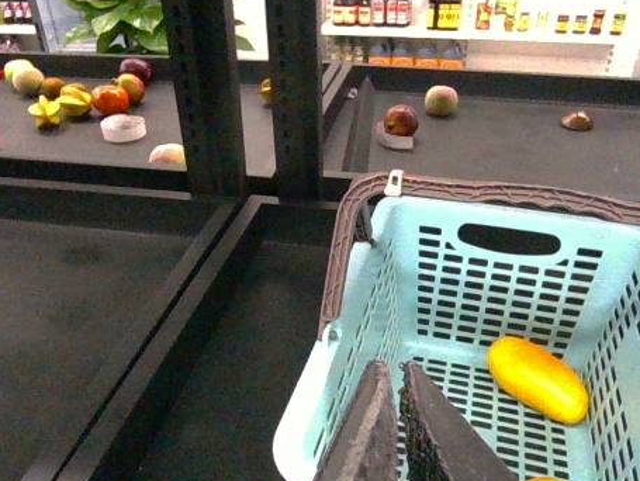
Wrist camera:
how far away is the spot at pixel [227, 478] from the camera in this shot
About 0.541 meters from the camera.

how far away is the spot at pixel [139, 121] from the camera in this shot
About 1.347 meters from the camera.

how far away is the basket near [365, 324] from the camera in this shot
About 0.505 meters from the camera.

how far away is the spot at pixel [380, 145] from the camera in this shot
About 1.300 meters from the camera.

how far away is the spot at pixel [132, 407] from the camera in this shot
About 0.544 meters from the camera.

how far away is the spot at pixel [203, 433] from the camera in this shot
About 0.586 meters from the camera.

